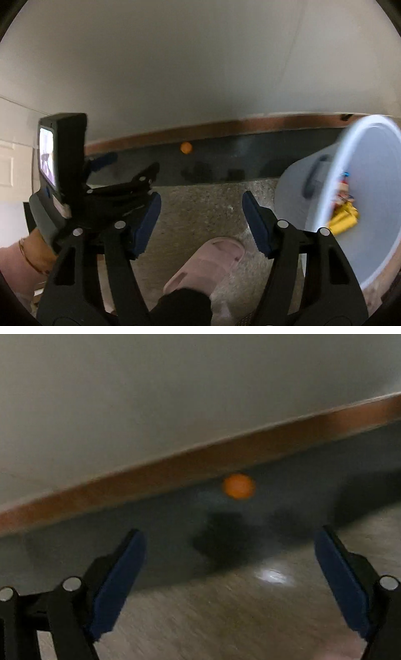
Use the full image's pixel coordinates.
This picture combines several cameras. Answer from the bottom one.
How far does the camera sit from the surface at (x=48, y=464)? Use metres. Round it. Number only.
0.19
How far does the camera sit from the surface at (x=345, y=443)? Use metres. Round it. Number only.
0.27
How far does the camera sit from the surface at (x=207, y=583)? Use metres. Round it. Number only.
0.27
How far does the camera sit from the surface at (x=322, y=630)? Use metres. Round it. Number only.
0.24
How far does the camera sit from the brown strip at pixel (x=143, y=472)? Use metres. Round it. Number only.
0.26
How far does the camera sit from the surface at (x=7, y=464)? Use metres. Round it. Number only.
0.17
